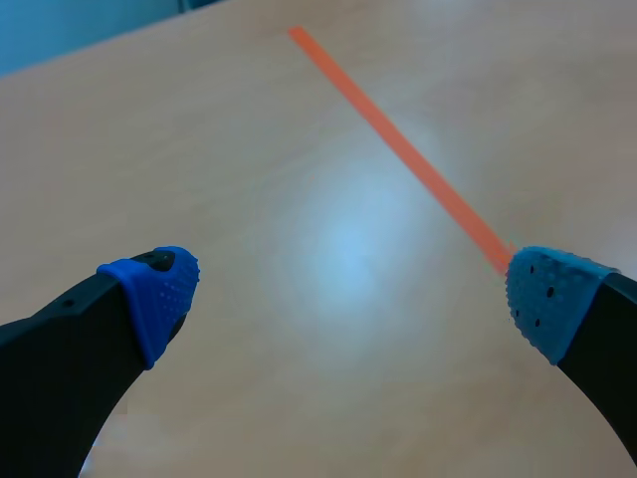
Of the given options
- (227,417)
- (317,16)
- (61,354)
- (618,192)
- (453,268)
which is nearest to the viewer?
(61,354)

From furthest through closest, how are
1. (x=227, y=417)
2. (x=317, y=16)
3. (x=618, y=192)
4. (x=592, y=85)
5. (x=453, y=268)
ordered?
1. (x=317, y=16)
2. (x=592, y=85)
3. (x=618, y=192)
4. (x=453, y=268)
5. (x=227, y=417)

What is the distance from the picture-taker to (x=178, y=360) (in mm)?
279

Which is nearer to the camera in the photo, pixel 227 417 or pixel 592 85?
pixel 227 417

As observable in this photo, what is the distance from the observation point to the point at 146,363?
3.74 inches

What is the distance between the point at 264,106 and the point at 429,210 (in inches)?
7.44

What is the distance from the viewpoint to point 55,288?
0.30m

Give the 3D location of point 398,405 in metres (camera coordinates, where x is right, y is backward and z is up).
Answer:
(0.052, -0.265, -0.108)

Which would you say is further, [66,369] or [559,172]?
[559,172]

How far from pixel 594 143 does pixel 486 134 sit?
9.9cm

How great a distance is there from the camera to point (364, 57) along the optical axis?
1.338 ft

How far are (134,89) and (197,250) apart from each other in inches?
7.95

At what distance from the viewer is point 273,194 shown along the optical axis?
0.34 meters

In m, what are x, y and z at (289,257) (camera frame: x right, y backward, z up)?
(-0.026, -0.313, -0.009)

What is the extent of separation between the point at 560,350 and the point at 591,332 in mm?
10

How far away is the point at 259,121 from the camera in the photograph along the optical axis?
37.3 centimetres

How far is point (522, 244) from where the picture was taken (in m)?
0.32

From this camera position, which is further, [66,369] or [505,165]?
[505,165]

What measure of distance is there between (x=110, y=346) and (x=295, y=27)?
0.44m

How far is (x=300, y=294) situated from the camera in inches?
11.82

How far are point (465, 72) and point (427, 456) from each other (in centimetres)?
35.4

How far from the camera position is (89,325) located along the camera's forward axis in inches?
2.96

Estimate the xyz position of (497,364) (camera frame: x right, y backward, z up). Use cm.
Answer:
(12.4, -27.6, -8.4)
